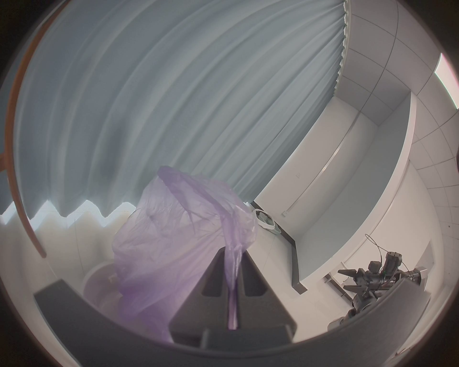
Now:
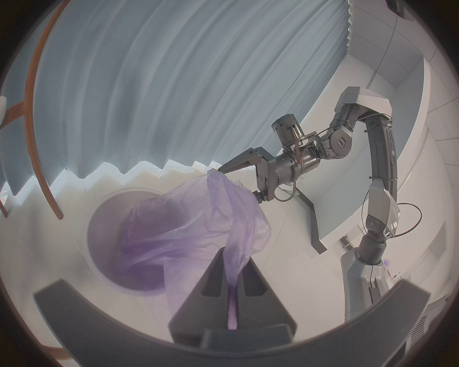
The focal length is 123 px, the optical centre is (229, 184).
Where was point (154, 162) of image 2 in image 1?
[135, 204]
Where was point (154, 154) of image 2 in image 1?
[136, 197]
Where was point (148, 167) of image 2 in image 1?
[129, 209]
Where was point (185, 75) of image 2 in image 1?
[175, 124]
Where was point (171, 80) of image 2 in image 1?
[161, 127]
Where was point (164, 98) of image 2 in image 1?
[152, 145]
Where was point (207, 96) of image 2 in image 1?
[196, 144]
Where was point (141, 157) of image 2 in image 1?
[124, 200]
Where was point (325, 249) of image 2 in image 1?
[306, 290]
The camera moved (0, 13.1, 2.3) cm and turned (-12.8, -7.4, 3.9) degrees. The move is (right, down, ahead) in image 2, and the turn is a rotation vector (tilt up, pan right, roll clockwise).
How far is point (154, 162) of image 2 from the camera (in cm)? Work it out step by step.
Same point in image 1: (135, 204)
Lens distortion: too large to triangulate
Estimated depth ≈ 62.5 cm
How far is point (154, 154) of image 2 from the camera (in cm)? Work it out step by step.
Same point in image 1: (136, 197)
Lens distortion: too large to triangulate
Estimated depth ≈ 59.9 cm
